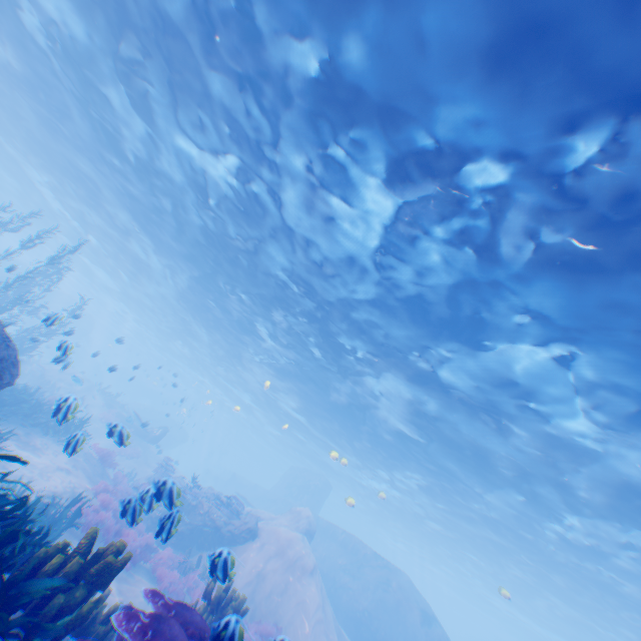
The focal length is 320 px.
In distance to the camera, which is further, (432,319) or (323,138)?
(432,319)

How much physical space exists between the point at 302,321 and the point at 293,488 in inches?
1147

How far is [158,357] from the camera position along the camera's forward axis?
59.0 metres

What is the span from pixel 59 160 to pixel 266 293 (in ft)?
60.2

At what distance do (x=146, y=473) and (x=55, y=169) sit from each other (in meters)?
24.0

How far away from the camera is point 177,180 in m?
16.2

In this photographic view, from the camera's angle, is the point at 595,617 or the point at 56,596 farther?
the point at 595,617

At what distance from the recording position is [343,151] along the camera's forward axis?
33.1 ft

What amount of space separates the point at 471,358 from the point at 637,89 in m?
9.42

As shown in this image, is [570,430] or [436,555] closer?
[570,430]

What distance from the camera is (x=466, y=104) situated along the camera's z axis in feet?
24.6

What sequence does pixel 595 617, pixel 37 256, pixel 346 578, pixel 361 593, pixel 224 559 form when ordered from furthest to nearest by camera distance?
1. pixel 37 256
2. pixel 595 617
3. pixel 346 578
4. pixel 361 593
5. pixel 224 559

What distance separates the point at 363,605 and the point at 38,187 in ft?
142

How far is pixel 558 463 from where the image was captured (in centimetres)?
1496

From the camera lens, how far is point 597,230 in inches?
307

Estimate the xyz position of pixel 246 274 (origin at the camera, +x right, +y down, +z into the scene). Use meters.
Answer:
(-4.37, -2.71, 19.03)

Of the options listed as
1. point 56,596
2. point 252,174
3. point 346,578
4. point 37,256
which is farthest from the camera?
point 37,256

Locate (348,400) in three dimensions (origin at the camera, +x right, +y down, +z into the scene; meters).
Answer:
(2.03, 5.88, 23.66)

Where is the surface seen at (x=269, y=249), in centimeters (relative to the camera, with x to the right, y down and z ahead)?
(-252, -351, 1595)

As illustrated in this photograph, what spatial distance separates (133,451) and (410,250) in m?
26.2

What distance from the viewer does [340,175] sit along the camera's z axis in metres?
10.8

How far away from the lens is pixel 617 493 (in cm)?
1411

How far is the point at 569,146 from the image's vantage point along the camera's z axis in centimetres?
701
